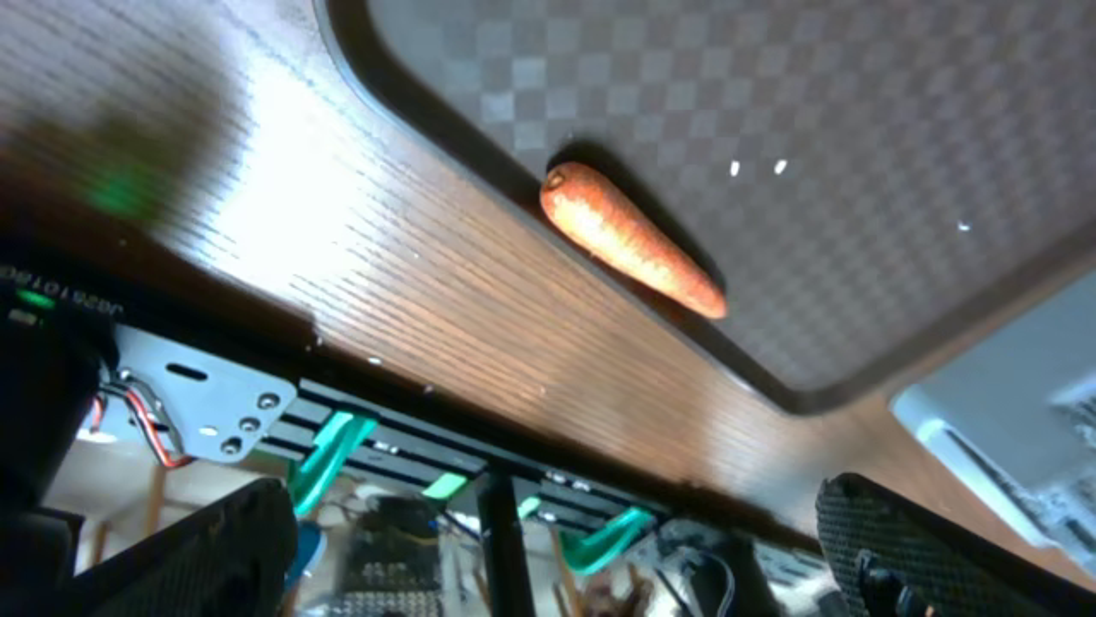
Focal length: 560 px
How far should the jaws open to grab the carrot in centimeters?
2.4 cm.
